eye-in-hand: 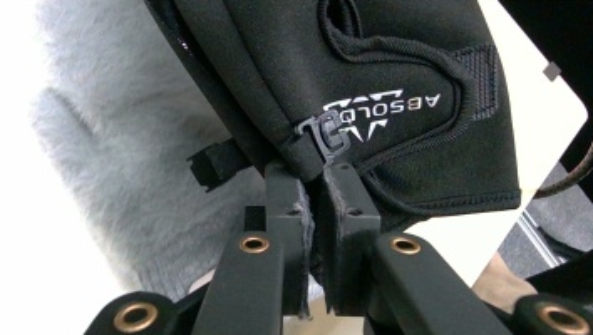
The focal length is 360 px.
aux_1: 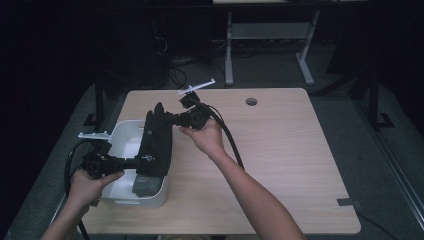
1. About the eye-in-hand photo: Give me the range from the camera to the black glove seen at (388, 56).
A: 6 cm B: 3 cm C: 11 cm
C
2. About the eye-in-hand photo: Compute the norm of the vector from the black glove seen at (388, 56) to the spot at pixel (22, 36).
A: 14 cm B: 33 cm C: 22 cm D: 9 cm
C
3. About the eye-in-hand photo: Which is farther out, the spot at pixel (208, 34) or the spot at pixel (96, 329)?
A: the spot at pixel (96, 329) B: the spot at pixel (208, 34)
B
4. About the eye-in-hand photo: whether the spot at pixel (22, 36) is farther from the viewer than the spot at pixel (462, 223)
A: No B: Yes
A
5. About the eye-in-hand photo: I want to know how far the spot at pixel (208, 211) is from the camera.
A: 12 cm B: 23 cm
B
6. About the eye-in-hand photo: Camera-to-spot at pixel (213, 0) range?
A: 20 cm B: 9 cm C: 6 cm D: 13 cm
B
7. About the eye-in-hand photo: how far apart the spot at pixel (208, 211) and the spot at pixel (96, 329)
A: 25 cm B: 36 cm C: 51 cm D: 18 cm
D
